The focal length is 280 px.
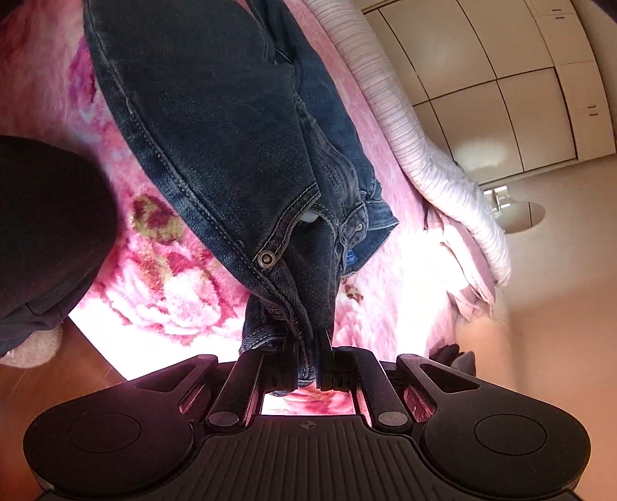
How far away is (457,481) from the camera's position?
0.036 meters

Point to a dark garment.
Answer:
(42, 230)

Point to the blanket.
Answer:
(185, 293)

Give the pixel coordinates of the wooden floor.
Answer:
(77, 373)

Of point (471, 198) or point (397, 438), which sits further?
point (471, 198)

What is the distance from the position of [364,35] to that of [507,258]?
3.275ft

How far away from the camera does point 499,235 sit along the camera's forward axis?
1.040 metres

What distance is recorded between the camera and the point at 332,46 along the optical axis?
2.206 feet

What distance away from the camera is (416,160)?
868mm

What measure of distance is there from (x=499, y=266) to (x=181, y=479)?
1.229 meters

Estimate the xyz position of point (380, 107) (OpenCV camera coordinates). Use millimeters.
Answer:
(243, -514, 776)

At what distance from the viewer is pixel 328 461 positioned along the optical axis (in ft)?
0.149

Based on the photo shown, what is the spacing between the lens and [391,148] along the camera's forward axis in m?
0.860

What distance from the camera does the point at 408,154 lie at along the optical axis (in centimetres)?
85.6

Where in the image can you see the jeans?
(216, 127)

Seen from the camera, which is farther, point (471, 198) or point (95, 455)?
point (471, 198)

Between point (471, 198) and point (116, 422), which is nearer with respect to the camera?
point (116, 422)

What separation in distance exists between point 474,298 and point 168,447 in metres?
1.201

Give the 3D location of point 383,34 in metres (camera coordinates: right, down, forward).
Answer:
(0.599, -1.767, 1.532)

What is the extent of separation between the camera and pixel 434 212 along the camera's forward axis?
3.297ft
